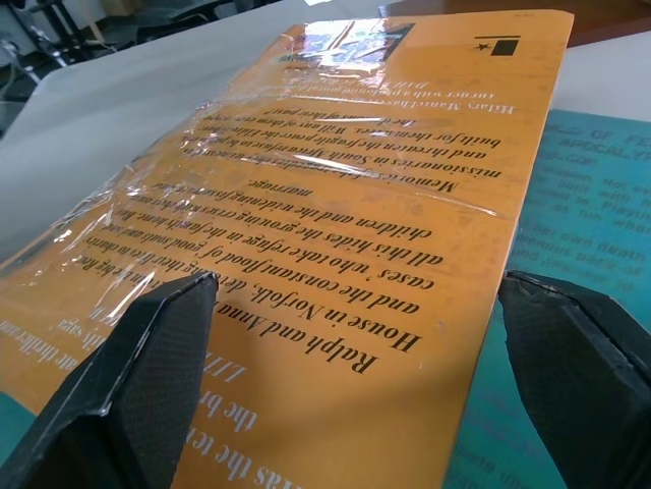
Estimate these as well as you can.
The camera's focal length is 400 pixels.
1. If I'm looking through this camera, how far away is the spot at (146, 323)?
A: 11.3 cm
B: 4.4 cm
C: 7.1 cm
C
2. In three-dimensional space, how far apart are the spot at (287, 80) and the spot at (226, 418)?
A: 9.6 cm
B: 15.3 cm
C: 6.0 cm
B
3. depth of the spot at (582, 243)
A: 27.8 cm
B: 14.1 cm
B
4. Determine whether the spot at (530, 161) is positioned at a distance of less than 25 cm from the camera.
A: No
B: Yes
B
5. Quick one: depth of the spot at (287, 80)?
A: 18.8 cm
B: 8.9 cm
A
